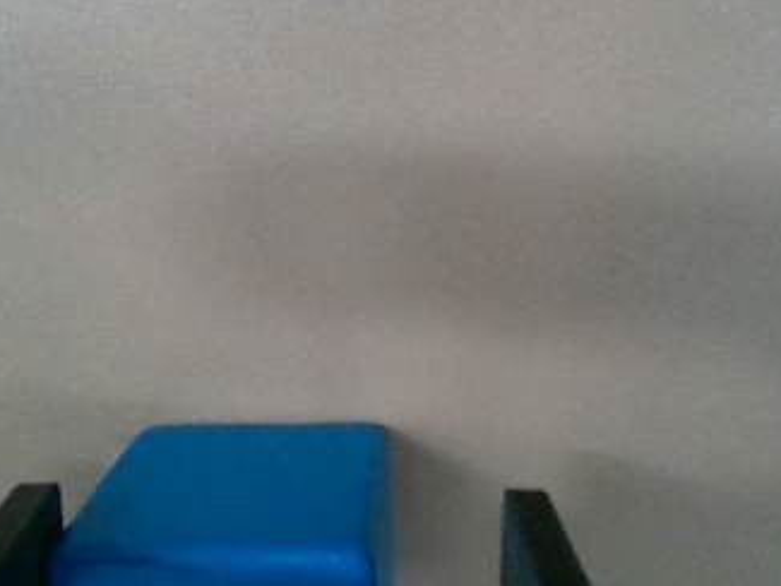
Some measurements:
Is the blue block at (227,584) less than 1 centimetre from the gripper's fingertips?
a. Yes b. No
b.
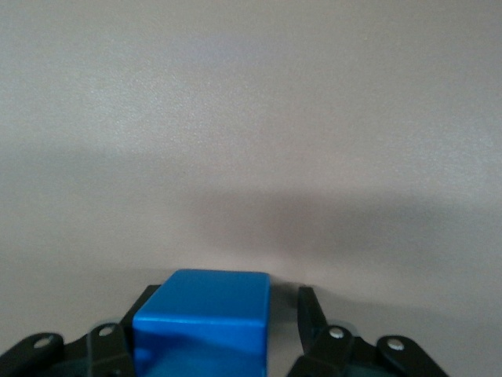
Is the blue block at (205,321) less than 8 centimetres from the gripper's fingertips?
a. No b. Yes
b.
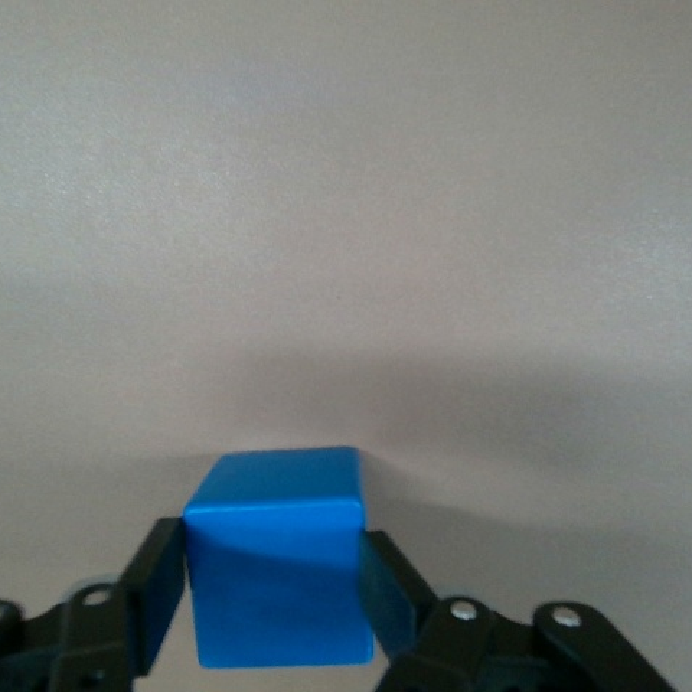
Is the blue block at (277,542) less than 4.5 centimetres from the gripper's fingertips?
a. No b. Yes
b.
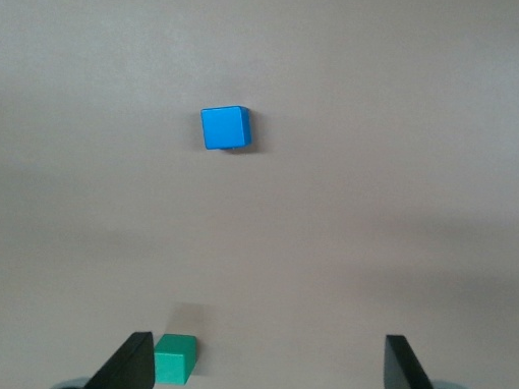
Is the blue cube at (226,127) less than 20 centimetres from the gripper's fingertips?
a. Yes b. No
b.
